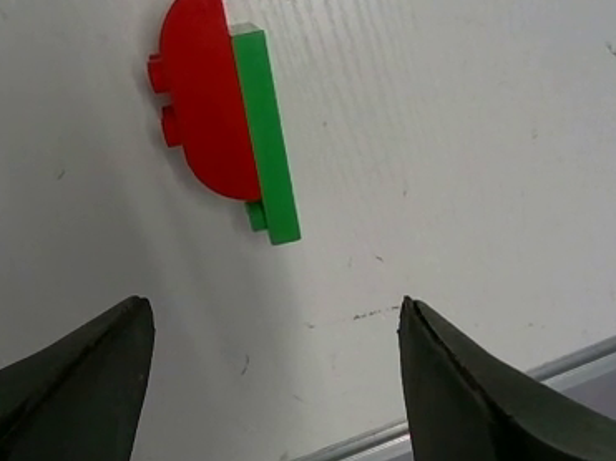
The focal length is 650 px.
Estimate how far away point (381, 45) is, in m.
0.216
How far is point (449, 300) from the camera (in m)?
0.260
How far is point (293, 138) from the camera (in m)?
0.222
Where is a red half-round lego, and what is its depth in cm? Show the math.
Position in the image: (191, 70)
Edge pixels: (172, 100), (240, 87)
Size in pixels = √((240 - 172)² + (100 - 87)²) = 69 px
Actual size ≈ 1.9 cm
Depth = focal length × actual size / size in pixels = 650 × 1.9 / 69 = 17.9 cm
